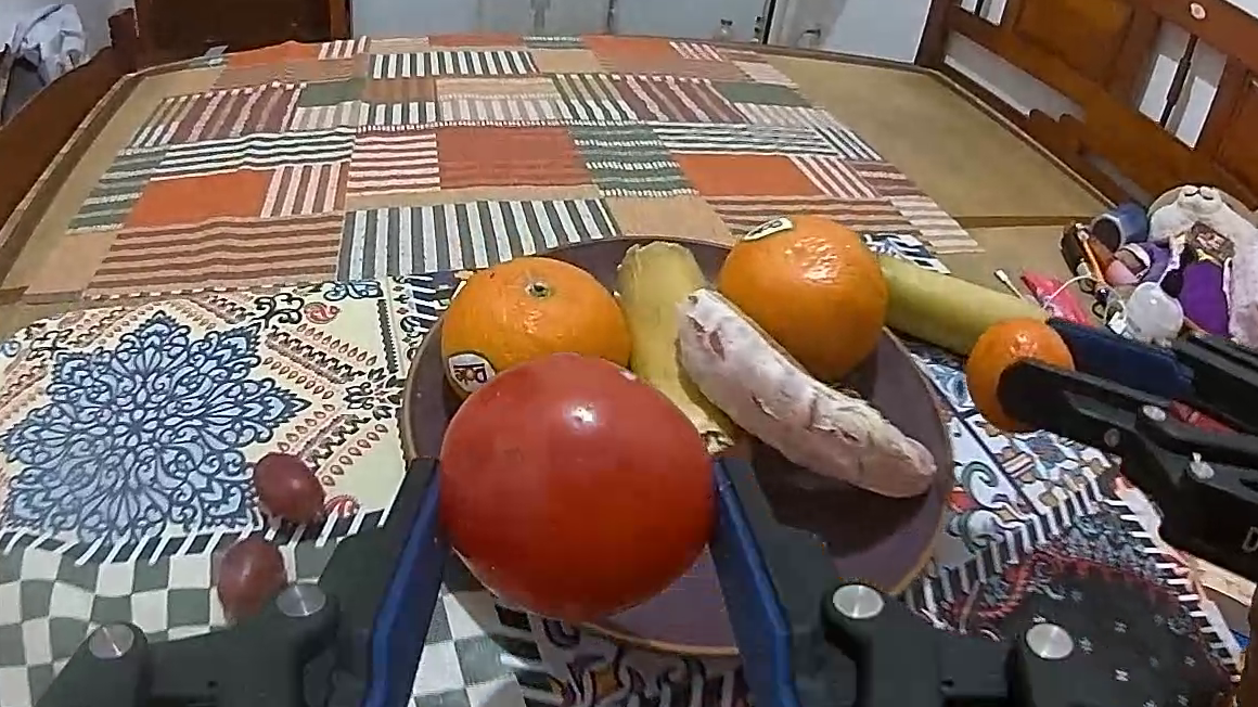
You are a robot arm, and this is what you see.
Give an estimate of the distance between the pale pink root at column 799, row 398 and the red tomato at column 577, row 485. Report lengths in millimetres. 101 mm
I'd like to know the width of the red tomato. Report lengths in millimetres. 43 mm
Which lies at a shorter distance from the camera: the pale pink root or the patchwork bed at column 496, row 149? the pale pink root
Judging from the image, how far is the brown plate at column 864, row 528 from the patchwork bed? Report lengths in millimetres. 729 mm
